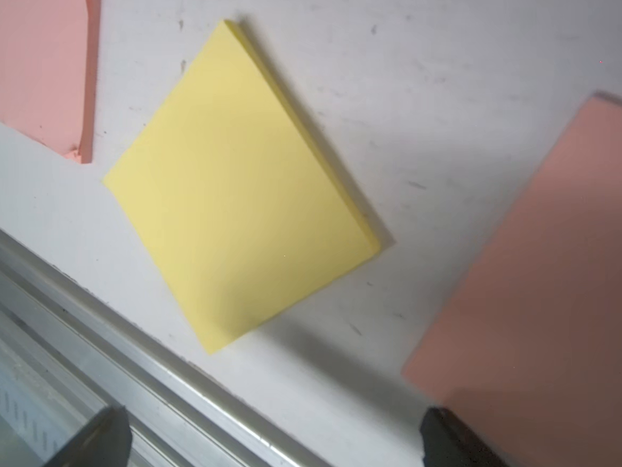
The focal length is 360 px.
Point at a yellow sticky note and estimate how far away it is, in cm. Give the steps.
Location: (237, 204)
Edge pixels: (167, 98), (296, 301)
Apparent size = sqrt((296 - 167)**2 + (301 - 98)**2) = 241 px
Actual size ~ 7.7 cm
Distance = focal length * actual size / apparent size = 360 * 7.7 / 241 = 11.5 cm
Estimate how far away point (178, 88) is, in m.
0.118
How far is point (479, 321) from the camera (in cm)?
9.1
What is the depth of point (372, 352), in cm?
10.8
